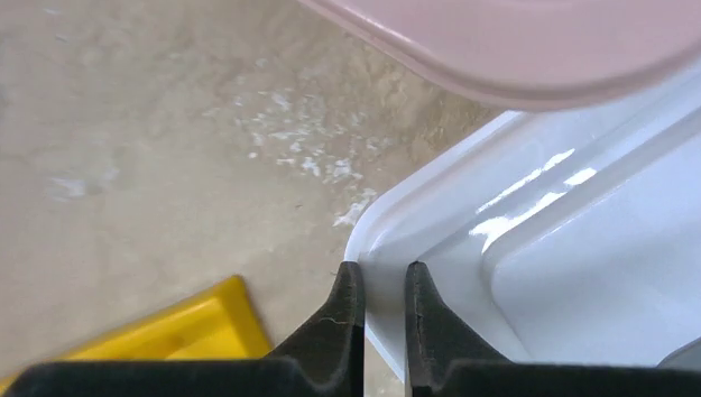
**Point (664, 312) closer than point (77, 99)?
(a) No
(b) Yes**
b

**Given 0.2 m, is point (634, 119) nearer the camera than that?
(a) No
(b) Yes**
b

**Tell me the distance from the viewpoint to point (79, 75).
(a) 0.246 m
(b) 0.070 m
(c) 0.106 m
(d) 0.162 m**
a

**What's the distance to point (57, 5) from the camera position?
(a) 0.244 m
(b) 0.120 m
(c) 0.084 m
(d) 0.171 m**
a

